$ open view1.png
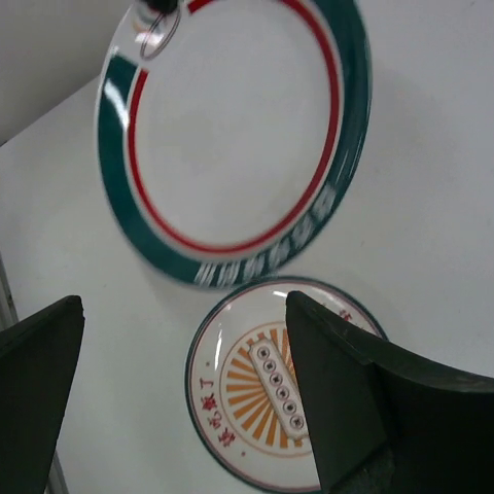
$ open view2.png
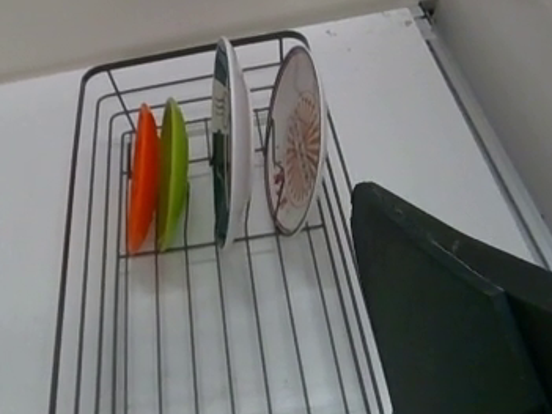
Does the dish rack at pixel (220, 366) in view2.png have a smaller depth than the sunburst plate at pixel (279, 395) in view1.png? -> no
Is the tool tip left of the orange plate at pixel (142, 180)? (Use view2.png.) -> no
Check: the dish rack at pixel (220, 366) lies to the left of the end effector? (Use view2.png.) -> no
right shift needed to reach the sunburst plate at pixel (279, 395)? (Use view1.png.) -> yes
